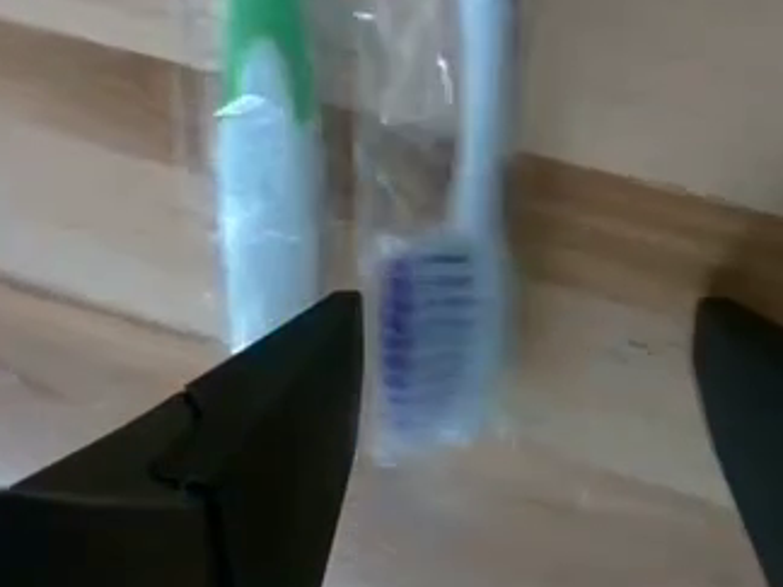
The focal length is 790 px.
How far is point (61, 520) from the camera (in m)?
0.039
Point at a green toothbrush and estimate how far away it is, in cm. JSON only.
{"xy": [267, 121], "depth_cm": 11.2}
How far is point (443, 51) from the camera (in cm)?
11.0
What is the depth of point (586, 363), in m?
0.117
